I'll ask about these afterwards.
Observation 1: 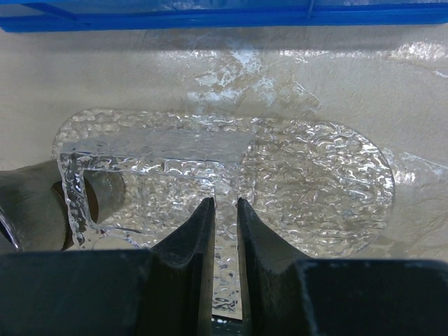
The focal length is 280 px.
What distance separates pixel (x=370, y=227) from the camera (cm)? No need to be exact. 21 cm.
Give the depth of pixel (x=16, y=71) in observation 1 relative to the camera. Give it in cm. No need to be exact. 24 cm.
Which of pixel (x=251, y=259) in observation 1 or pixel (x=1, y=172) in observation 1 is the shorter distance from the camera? Pixel (x=251, y=259) in observation 1.
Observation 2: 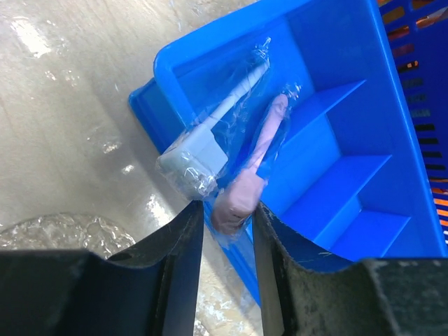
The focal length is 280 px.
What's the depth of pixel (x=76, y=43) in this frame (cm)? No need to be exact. 18 cm.
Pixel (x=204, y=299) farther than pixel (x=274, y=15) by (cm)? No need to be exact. 8 cm.
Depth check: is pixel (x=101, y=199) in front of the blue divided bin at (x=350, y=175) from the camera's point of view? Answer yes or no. Yes.
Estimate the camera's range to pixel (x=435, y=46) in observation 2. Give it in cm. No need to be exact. 22 cm.
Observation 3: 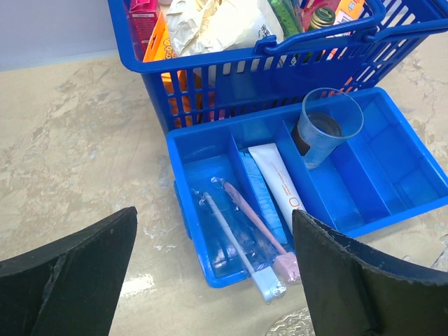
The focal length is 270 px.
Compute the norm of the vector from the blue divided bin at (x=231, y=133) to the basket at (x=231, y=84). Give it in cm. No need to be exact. 8 cm.
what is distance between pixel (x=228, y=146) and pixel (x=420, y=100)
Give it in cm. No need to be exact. 42 cm.
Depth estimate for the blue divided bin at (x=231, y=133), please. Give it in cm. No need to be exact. 39 cm.
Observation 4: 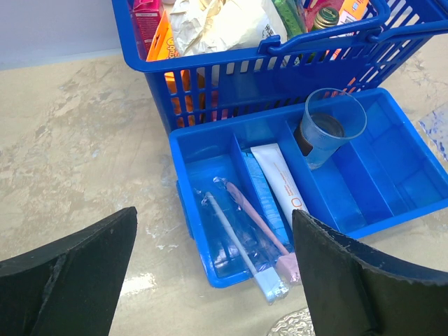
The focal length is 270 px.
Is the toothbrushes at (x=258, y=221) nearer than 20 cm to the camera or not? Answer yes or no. No.
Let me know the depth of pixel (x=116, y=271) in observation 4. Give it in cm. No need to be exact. 12 cm.
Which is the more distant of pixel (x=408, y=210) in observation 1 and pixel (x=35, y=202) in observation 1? Pixel (x=408, y=210) in observation 1.
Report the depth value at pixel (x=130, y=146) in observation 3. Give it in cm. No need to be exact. 43 cm.
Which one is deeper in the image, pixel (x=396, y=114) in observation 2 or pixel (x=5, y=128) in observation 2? Pixel (x=396, y=114) in observation 2.
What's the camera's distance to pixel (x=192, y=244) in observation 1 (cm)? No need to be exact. 8 cm.
